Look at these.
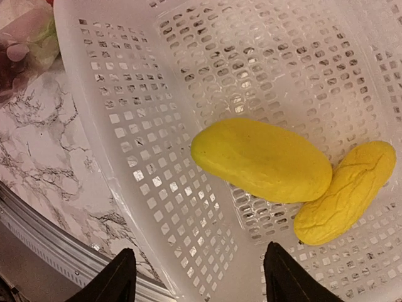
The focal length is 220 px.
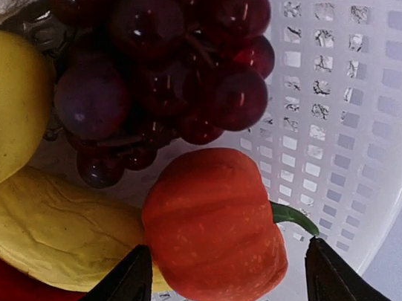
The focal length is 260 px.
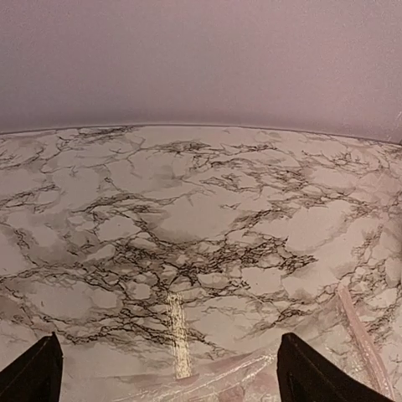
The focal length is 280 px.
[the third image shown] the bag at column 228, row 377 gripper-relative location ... right 6.7 centimetres; down 19.3 centimetres; forward 10.2 centimetres
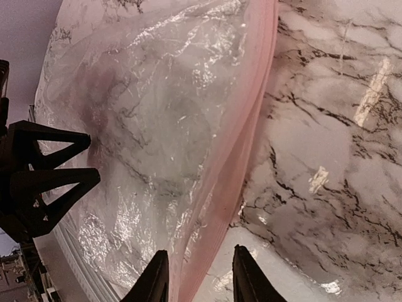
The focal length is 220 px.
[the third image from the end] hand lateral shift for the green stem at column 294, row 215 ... right 2.9 centimetres
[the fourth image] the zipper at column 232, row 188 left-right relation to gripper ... right
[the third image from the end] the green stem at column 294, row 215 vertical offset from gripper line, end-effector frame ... up 0.9 centimetres
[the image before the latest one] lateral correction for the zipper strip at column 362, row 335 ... right
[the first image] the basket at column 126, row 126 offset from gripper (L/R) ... left 4.8 centimetres
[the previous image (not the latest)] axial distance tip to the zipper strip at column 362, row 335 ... 13.0 centimetres
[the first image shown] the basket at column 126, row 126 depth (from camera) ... 14.4 centimetres
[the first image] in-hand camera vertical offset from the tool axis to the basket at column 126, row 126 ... up 3.9 centimetres
